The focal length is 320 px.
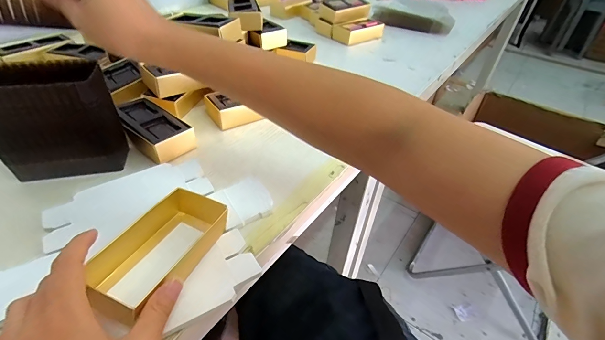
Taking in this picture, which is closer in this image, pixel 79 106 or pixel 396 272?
pixel 79 106

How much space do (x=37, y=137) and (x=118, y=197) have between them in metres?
0.099

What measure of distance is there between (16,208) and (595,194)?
0.481 m

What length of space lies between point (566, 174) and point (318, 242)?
1041mm

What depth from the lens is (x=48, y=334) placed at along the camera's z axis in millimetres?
179

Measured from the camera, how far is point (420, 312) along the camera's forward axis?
1030 millimetres

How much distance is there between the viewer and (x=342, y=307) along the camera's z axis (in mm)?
429

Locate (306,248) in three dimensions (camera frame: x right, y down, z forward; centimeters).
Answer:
(1.3, 28.8, 119.3)

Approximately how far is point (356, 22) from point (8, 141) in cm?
66.3

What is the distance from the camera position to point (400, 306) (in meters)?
1.046

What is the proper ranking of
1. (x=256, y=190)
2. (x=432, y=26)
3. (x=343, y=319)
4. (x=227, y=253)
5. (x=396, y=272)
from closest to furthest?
(x=227, y=253)
(x=256, y=190)
(x=343, y=319)
(x=432, y=26)
(x=396, y=272)

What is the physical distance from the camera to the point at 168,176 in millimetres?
363

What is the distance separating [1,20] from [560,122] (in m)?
1.602

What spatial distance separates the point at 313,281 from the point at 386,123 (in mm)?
336

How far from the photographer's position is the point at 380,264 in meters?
1.117

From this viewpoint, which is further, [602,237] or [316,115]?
[316,115]

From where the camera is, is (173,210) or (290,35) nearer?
(173,210)

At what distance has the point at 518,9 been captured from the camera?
1.710 m

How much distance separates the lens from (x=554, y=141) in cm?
132.6

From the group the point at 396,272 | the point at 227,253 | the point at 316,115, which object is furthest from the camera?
the point at 396,272

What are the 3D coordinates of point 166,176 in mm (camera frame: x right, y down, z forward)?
(-152, 7, 362)

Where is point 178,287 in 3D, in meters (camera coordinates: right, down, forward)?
(-0.090, 0.085, 0.233)

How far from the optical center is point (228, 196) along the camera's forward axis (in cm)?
35.0
